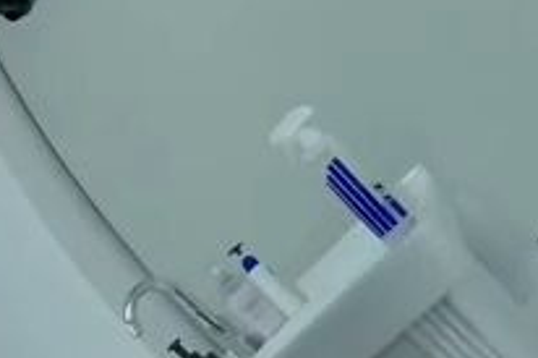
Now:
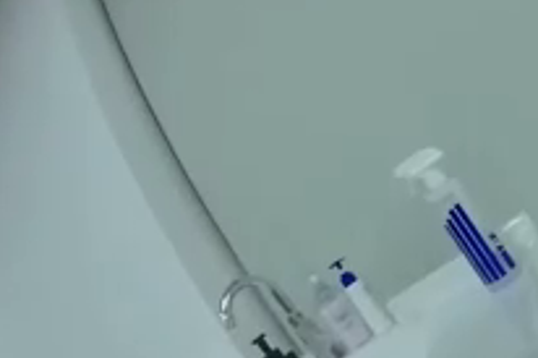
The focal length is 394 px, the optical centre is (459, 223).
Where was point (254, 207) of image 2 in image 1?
[156, 213]
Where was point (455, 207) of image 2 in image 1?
[333, 162]
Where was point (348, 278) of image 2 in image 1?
[250, 262]
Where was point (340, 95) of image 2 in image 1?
[224, 81]
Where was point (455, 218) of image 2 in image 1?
[335, 172]
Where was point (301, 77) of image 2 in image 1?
[182, 70]
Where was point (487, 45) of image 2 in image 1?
[364, 8]
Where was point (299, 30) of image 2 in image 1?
[174, 22]
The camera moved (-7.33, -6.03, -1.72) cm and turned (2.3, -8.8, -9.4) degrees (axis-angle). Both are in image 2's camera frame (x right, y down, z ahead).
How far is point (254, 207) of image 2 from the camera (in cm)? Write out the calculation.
Same point in image 1: (156, 213)
Lens distortion: too large to triangulate
Depth by eye ≈ 101.9 cm
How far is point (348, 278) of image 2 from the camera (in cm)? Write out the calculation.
Same point in image 1: (250, 262)
Lens distortion: too large to triangulate
Depth by eye ≈ 75.2 cm
